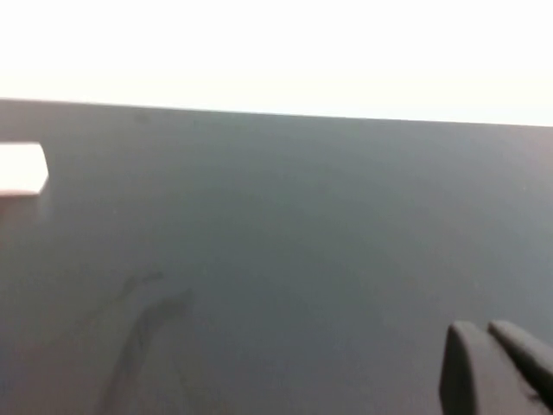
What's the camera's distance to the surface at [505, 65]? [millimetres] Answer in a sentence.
The camera is separated from the surface at [505, 65] by 523 millimetres.
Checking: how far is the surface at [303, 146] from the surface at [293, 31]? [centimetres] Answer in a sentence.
The Euclidean distance from the surface at [303, 146] to the surface at [293, 31] measures 11.6 centimetres.
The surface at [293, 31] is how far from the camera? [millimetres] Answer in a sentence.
The camera is separated from the surface at [293, 31] by 494 millimetres.
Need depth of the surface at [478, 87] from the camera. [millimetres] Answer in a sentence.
From where the picture was taken, the surface at [478, 87] is about 536 millimetres away.
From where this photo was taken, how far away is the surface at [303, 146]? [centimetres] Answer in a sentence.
Along the camera's viewing axis, the surface at [303, 146] is 46.3 centimetres out.
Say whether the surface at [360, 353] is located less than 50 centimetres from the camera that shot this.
Yep
